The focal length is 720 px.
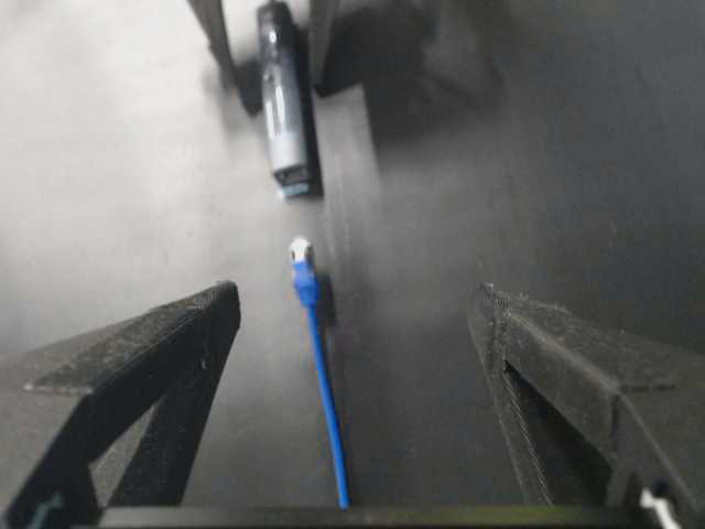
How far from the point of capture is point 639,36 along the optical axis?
411 millimetres

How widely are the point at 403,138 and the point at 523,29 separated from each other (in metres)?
0.10

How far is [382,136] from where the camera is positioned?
16.34 inches

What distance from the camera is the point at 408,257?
0.38 metres

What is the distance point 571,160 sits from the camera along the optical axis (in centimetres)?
38.5

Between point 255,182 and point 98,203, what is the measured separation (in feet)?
0.32

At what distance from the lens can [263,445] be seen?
1.153 ft

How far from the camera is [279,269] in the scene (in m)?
0.39

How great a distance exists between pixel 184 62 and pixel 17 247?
0.16 meters

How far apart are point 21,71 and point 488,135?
325mm

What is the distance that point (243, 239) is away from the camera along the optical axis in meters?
0.40

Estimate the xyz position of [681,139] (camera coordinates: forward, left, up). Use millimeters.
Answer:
(378, -176, 72)

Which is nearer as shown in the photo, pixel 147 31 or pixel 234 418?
pixel 234 418

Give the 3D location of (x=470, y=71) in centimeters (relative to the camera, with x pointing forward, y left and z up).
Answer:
(42.2, -7.2, 12.0)

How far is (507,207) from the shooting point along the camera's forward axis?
38.1 cm

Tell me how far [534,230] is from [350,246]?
0.10 metres

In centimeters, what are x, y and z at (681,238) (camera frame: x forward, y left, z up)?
(35.5, -16.5, 1.8)

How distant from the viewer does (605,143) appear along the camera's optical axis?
1.265 ft

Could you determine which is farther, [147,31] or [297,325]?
[147,31]

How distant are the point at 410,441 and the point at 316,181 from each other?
158mm

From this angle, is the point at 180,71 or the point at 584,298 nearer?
the point at 584,298
